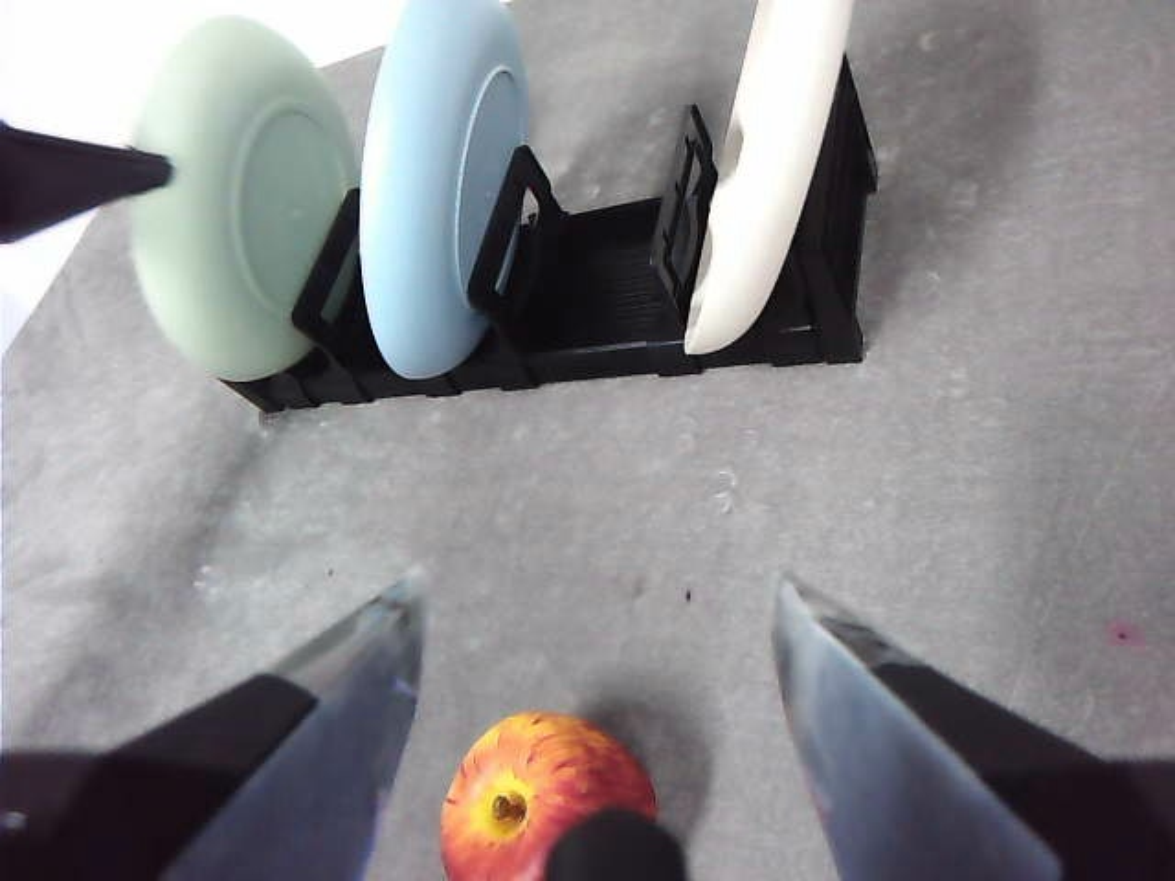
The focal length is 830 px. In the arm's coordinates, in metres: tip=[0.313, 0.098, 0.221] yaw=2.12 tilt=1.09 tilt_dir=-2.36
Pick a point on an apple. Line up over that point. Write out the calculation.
Apple: pixel (548, 795)
Going straight down, the gripper lands at: (843, 863)
Error right in the image ≈ -0.080 m
Error up in the image ≈ 0.014 m
Image right, in the arm's axes = (cos(yaw), sin(yaw)) = (cos(2.12), sin(2.12)) = (-0.522, 0.853)
Image up, in the arm's axes = (-sin(yaw), cos(yaw)) = (-0.853, -0.522)
Move = error right * image right + error up * image up = -0.080 * (-0.522, 0.853) + 0.014 * (-0.853, -0.522) = (0.030, -0.076) m
New position = tip + move = (0.313, 0.098) + (0.030, -0.076) = (0.343, 0.022) m
Distance to move = sqrt(0.030^2 + (-0.076)^2) = 0.082 m
Lined up to begin with (within 0.02 m)? 0.082 >= 0.02, so no
